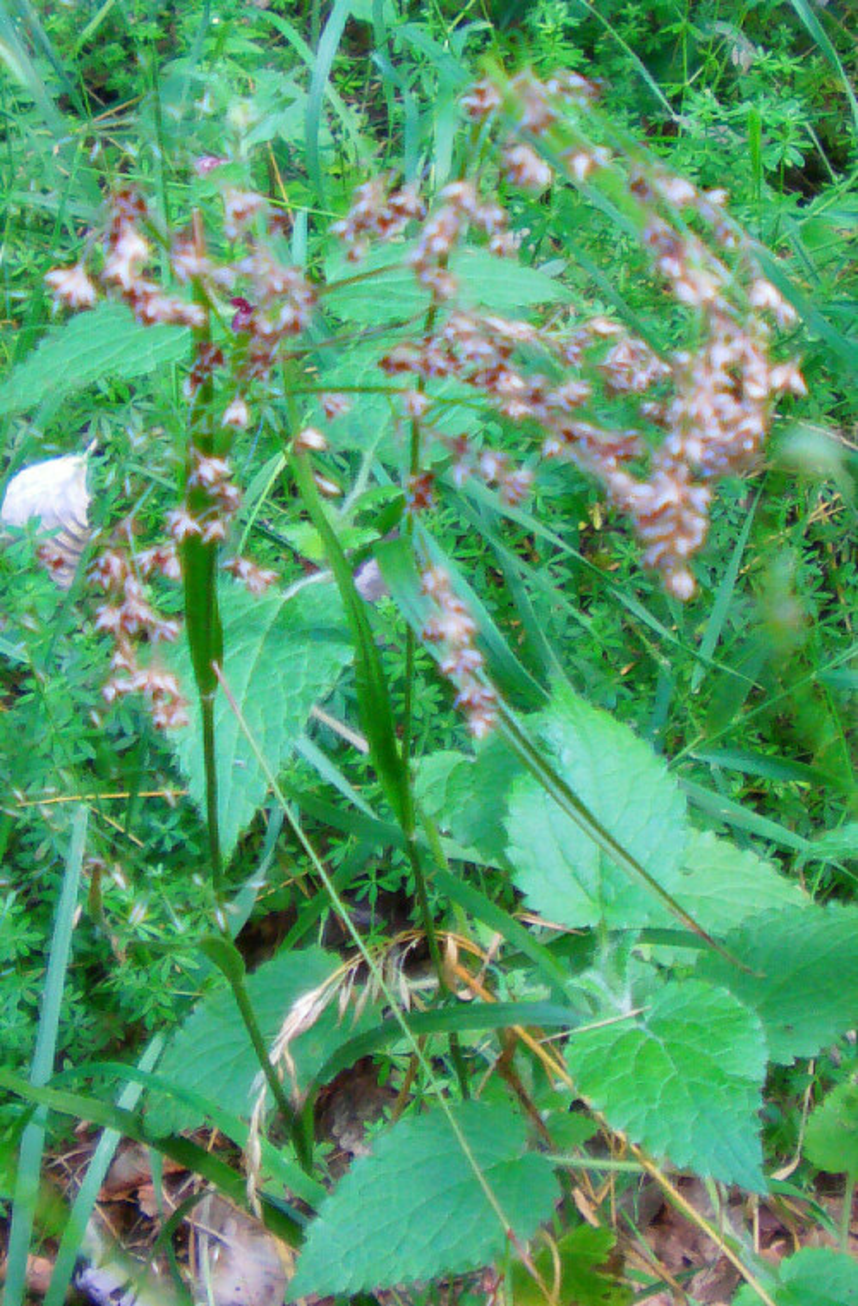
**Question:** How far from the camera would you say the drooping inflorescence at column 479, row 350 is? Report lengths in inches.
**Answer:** 9.9 in.

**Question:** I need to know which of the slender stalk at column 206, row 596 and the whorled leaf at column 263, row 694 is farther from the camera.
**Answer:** The whorled leaf.

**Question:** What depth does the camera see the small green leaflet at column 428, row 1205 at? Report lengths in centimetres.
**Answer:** 29.8 cm.

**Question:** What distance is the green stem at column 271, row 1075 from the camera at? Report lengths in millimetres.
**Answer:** 313 mm.

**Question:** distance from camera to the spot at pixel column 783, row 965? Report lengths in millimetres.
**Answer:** 333 mm.

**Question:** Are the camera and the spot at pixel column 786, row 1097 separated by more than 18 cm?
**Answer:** Yes.

